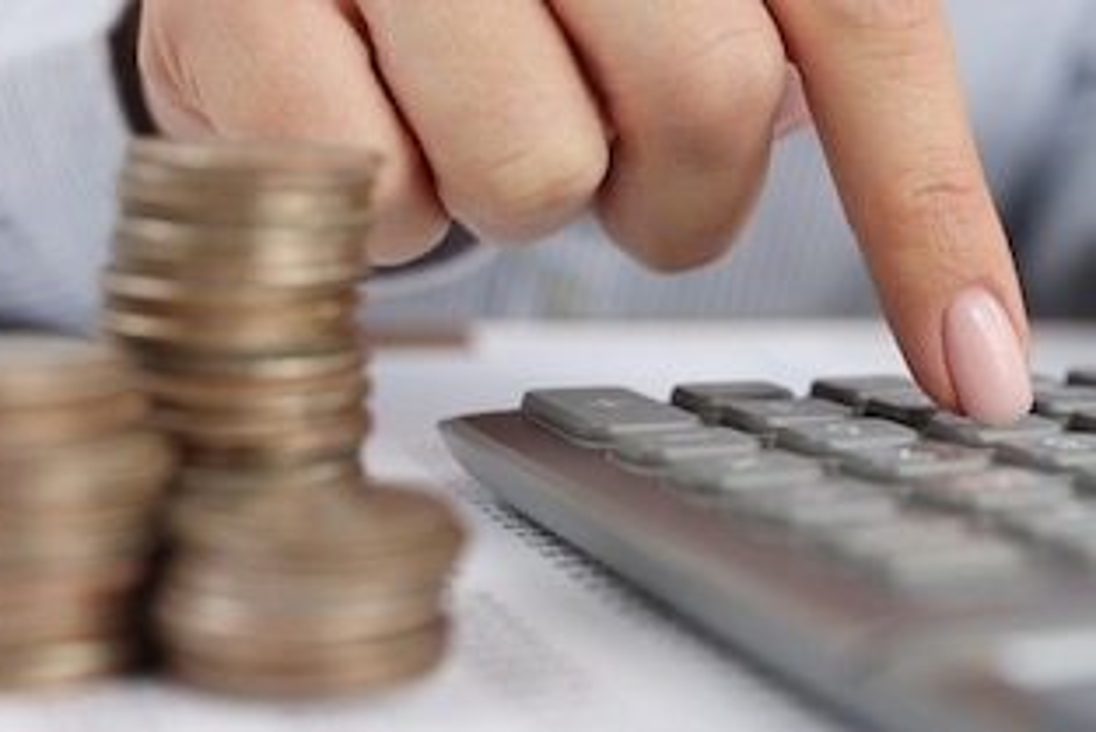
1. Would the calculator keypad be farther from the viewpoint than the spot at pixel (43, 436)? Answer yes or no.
yes
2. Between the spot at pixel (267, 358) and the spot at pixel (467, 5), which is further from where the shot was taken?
spot at pixel (467, 5)
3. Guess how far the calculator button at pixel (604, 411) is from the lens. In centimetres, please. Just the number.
34.8
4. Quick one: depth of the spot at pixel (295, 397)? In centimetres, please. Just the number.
28.6
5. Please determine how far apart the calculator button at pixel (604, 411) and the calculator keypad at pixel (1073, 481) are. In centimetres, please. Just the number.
5.7
